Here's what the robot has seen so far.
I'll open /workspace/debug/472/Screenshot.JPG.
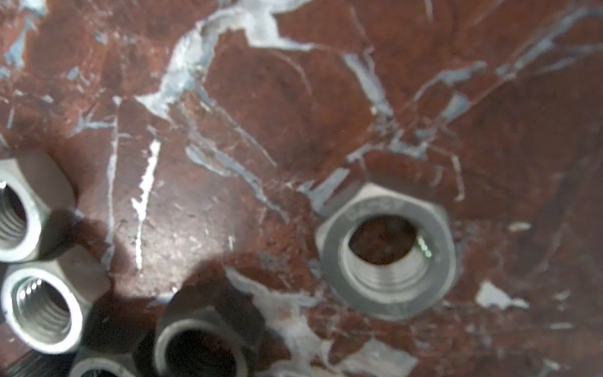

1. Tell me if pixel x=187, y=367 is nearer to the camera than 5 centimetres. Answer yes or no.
No.
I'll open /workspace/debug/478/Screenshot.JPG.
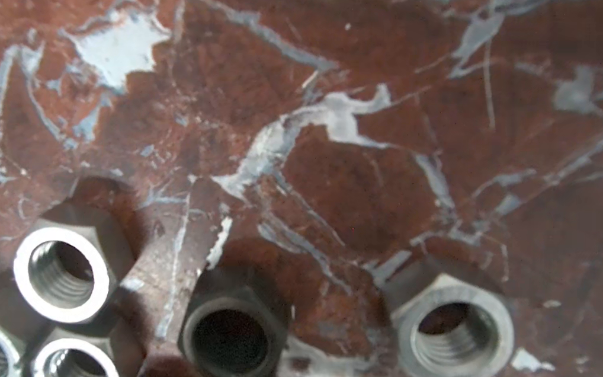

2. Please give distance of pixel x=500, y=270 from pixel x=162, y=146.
Approximately 8 centimetres.
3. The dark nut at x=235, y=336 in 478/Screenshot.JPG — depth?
Approximately 10 centimetres.
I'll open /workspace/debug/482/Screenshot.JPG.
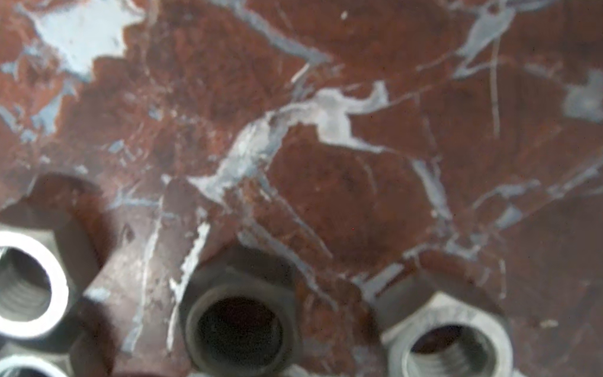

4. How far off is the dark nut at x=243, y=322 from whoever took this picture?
Approximately 9 centimetres.
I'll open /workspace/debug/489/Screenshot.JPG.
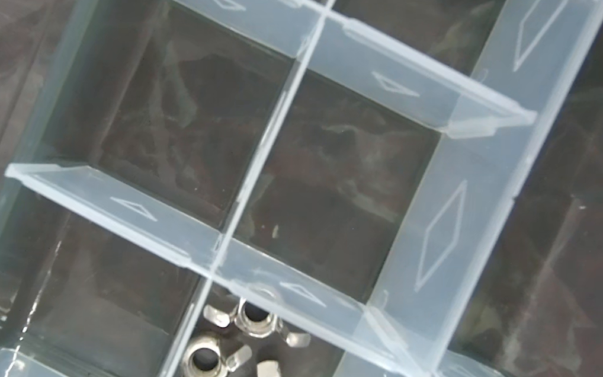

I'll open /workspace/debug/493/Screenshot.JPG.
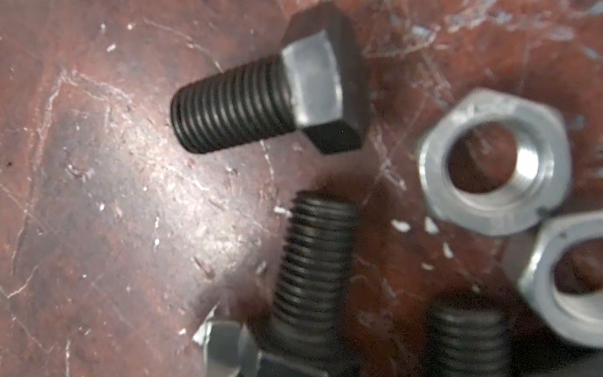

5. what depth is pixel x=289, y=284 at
Approximately 9 centimetres.
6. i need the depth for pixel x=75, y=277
Approximately 12 centimetres.
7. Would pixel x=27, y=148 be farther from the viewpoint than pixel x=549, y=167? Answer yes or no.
Yes.
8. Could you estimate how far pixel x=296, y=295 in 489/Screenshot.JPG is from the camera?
Approximately 13 centimetres.
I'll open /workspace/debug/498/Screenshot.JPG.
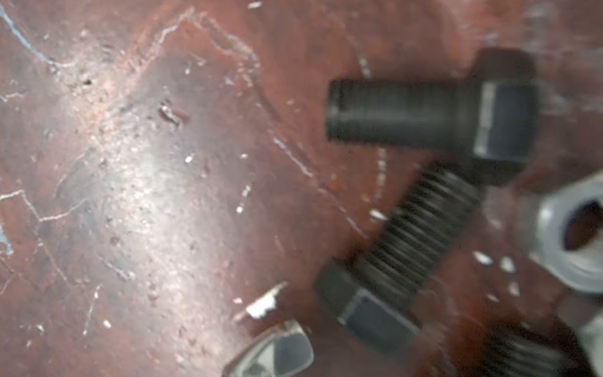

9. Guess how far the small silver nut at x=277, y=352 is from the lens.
Approximately 11 centimetres.
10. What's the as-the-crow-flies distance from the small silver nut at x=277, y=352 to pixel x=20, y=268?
Approximately 8 centimetres.
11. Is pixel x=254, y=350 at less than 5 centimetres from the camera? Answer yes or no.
No.
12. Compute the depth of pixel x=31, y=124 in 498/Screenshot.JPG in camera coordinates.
Approximately 11 centimetres.
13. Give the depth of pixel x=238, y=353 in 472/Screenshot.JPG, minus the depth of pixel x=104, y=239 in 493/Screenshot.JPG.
-2 centimetres.
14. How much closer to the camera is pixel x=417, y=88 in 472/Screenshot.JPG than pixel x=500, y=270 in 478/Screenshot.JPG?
2 centimetres.
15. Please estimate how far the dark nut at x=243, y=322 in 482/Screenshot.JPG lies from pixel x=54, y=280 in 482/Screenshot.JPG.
Approximately 4 centimetres.
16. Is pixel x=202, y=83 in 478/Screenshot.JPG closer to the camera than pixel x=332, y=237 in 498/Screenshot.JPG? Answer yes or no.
Yes.
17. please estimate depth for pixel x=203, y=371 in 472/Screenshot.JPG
Approximately 10 centimetres.
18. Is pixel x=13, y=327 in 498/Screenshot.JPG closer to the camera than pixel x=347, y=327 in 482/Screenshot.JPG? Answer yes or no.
No.
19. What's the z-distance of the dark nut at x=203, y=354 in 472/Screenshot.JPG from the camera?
Approximately 10 centimetres.
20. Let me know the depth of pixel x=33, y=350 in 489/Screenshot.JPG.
Approximately 15 centimetres.
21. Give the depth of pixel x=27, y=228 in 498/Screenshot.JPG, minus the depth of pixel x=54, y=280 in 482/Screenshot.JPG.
4 centimetres.
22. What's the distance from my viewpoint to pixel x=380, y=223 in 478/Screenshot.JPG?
Approximately 10 centimetres.
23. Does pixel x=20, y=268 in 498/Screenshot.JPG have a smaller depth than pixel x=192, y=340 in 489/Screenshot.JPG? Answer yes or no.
Yes.
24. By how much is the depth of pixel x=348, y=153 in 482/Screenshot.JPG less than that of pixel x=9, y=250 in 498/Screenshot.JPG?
3 centimetres.
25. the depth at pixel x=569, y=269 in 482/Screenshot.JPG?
Approximately 10 centimetres.
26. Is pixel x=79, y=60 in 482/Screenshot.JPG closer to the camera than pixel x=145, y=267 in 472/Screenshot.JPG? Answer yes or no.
Yes.
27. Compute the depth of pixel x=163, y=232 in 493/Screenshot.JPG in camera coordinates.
Approximately 11 centimetres.
